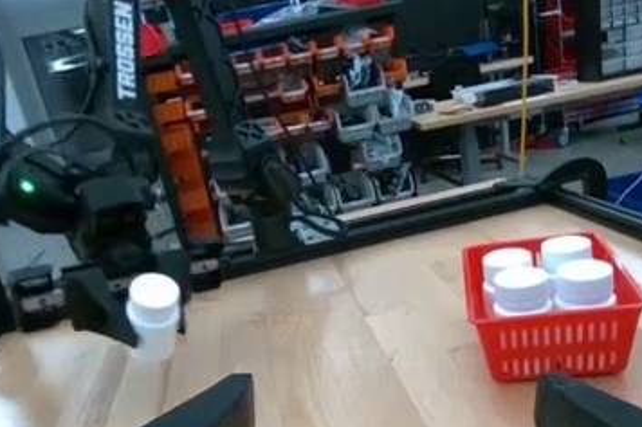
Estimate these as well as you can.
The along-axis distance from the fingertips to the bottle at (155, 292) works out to 32 cm.
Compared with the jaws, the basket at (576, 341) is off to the right.
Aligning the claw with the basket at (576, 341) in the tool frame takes 15 cm right and 11 cm down.
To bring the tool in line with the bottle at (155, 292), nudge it left.
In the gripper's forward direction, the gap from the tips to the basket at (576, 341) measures 26 cm.
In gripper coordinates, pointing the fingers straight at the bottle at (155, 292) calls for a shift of 15 cm left and 10 cm down.
